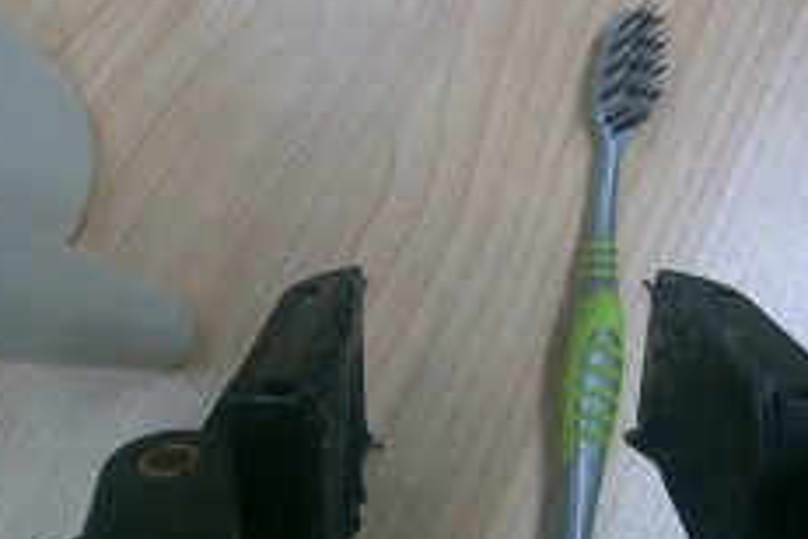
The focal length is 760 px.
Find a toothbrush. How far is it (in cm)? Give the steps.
Position in the image: (631, 54)
Opposite edges: (566, 363), (622, 370)
Span in the image = √((622 - 566)² + (370 - 363)²) = 56 px
Real span ≈ 1.2 cm
Depth = focal length · real span / span in the image = 760 · 1.2 / 56 = 16.3 cm
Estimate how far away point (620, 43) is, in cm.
17.2
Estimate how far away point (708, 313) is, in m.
0.091
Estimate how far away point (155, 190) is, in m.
0.183
